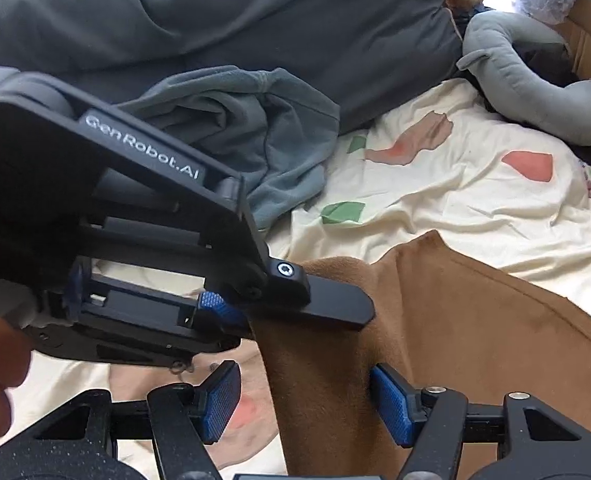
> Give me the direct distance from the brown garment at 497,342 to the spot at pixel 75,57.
68.1 cm.
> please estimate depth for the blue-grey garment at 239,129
46.9 cm.
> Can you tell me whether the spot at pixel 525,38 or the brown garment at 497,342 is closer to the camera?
The brown garment at 497,342.
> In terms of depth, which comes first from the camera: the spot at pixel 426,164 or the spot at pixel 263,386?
The spot at pixel 263,386.
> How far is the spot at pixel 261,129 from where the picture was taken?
49.3 cm.
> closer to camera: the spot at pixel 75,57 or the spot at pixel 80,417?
The spot at pixel 80,417.
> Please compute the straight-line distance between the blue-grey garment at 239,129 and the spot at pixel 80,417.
43.4 cm.
